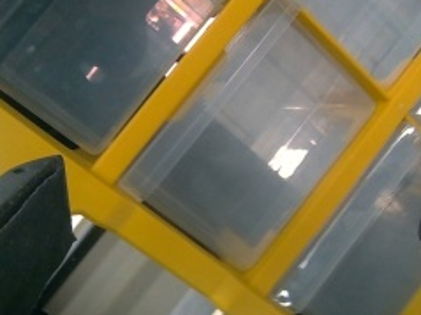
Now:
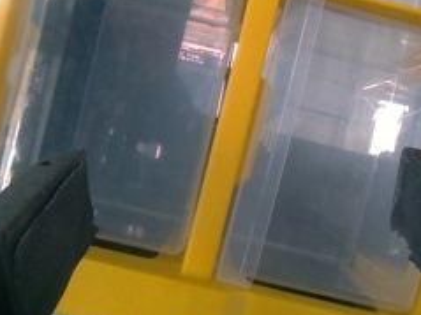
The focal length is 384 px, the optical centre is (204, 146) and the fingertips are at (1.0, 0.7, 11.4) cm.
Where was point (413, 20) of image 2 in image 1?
[349, 68]
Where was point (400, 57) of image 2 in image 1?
[326, 93]
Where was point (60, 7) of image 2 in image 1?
out of view
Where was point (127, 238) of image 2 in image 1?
[54, 125]
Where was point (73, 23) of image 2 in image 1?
out of view
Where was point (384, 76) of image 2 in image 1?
[308, 103]
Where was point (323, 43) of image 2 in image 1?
[278, 55]
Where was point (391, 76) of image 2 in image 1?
[312, 105]
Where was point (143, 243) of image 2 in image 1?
[68, 135]
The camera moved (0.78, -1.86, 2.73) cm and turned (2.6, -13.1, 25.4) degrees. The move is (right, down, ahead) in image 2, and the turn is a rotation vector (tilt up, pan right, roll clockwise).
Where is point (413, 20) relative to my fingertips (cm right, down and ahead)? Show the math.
In image 1: (349, 68)
Lens distortion: small
With the camera's turn undone = (349, 68) rotated by (-2.6, 13.1, -25.4) degrees = (404, -2)
Disparity in y = -2 - 20 = -22 px
Pixels from centre = -2 - 146 = -148 px
Depth = (focal length * move down - pixels from centre * move ahead) / disparity = (384 * (-1.86) - (-148) * 2.73) / (-22) = (-714.24 - (-404.04)) / (-22) = -310.2 / (-22) = 14.1 cm
Right of the camera = (x - centre x) * depth / focal length = (413 - 204) * 14.1 / 384 = 7.7 cm
Down from the camera = (y - centre y) * depth / focal length = (20 - 146) * 14.1 / 384 = -4.6 cm
From the fingertips = (right, down, depth) - fingertips = (7.7, -4.6, 14.1) - (1.0, 0.7, 11.4) = (6.7, -5.3, 2.7) cm
Between the fingers? no
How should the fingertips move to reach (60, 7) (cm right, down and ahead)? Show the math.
In image 1: out of view, so can't triangulate
Depth by eye ≈ 15.0 cm
Right of the camera = (x - centre x) * depth / focal length = (60 - 204) * 15.0 / 384 = -5.6 cm
Down from the camera = (y - centre y) * depth / focal length = (7 - 146) * 15.0 / 384 = -5.4 cm
From the fingertips = (right, down, depth) - fingertips = (-5.6, -5.4, 15.0) - (1.0, 0.7, 11.4) = (-6.6, -6.1, 3.6) cm
Between the fingers? no
